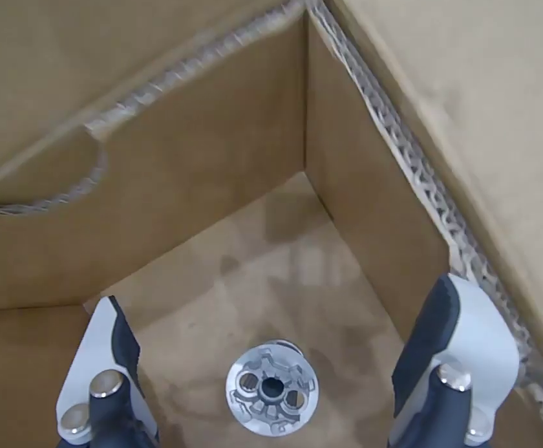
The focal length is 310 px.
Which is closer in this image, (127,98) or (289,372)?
(127,98)

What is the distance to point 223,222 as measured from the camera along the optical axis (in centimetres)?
26.1

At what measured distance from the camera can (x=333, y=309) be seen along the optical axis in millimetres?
241

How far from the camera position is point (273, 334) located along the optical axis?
242mm

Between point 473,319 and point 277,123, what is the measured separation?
13.5cm

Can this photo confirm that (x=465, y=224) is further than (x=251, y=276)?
No

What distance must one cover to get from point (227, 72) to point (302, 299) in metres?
0.173

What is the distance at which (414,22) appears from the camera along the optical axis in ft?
0.338

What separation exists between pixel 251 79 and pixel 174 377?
0.226 m

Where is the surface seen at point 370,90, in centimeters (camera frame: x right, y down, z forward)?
(3.1, -4.2, 10.5)

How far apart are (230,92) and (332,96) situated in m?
0.042

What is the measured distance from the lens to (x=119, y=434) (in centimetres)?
6.2

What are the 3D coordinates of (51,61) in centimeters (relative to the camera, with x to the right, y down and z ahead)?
(-6.6, -4.8, 9.8)

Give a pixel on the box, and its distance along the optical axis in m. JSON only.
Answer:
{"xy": [194, 196], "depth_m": 0.201}

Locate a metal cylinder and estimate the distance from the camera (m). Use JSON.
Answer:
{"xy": [272, 390], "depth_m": 0.186}

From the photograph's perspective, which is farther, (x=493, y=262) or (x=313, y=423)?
(x=313, y=423)

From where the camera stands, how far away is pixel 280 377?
18.6 centimetres

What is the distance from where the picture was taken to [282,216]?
0.848 ft

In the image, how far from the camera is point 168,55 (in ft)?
0.366
